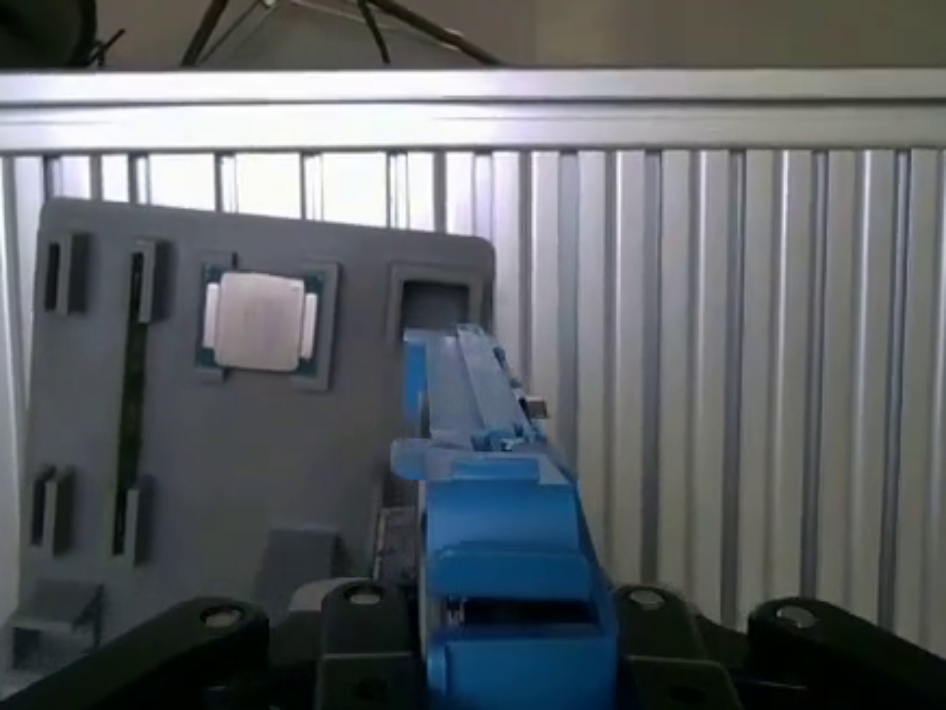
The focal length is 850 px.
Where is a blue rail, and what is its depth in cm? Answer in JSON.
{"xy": [521, 650], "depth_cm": 9.0}
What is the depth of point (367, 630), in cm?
9.6
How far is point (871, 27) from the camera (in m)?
1.226
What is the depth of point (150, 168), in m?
0.391
